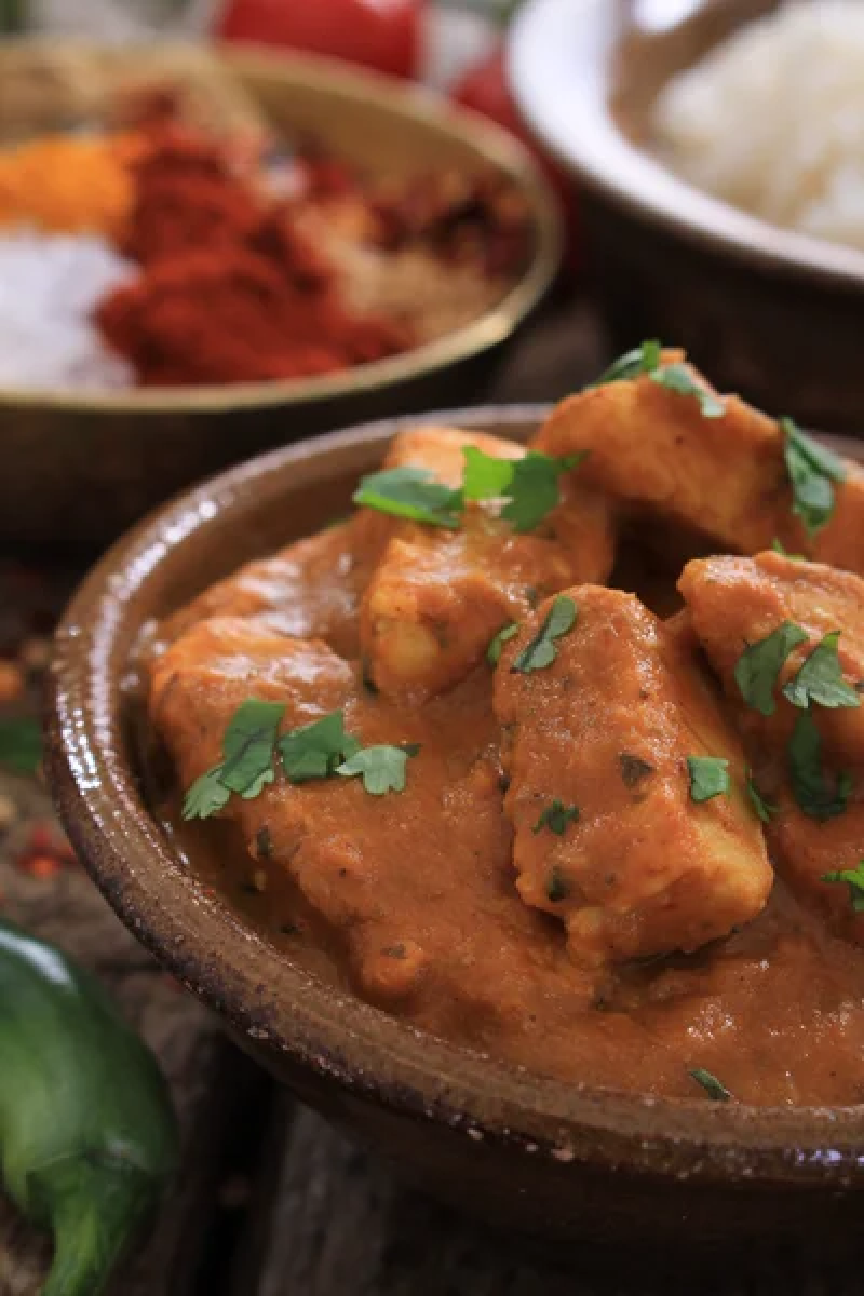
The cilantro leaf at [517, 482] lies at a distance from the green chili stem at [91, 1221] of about 123 mm.
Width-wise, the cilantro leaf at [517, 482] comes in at 14 mm.
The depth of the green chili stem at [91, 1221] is 335 mm.
